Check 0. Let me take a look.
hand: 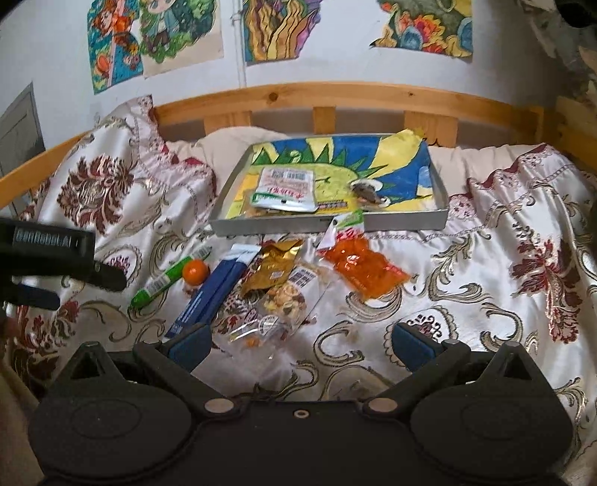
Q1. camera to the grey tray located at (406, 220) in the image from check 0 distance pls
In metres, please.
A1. It's 0.356 meters away.

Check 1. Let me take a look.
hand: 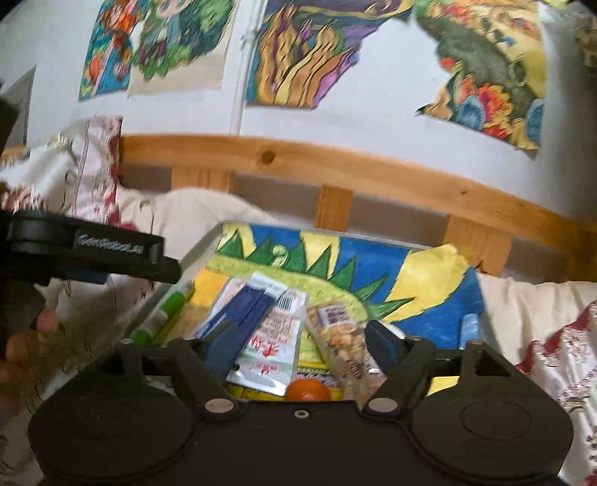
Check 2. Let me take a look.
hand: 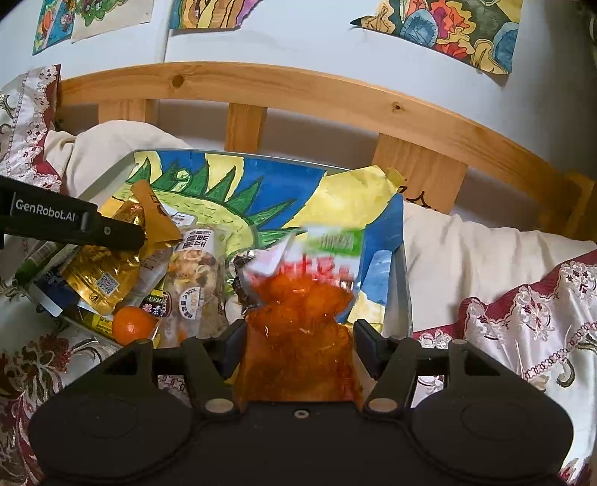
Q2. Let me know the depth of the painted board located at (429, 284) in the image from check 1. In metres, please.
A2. 0.334 meters from the camera.

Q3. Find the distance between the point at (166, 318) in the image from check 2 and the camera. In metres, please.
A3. That's 0.148 meters.

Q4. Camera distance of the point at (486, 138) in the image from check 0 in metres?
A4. Maybe 0.472 meters.

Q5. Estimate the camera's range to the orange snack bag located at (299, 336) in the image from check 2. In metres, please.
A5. It's about 0.130 meters away.

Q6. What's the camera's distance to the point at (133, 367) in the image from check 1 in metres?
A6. Close to 0.066 meters.

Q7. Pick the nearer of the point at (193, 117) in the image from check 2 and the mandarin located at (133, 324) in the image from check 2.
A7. I'd say the mandarin located at (133, 324) in the image from check 2.

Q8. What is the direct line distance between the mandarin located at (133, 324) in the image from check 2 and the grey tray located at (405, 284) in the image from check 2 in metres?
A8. approx 0.187 meters

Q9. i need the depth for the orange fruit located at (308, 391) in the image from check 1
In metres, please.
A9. Approximately 0.180 meters.

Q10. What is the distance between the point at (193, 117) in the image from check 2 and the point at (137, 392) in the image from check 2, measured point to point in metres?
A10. 0.375 meters

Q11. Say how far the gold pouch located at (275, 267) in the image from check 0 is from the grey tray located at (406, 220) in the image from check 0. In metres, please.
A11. Somewhere around 0.186 meters.

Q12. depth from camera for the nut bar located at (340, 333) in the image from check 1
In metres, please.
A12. Roughly 0.224 meters.

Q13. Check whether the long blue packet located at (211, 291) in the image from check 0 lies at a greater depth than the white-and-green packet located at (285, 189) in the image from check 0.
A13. nope

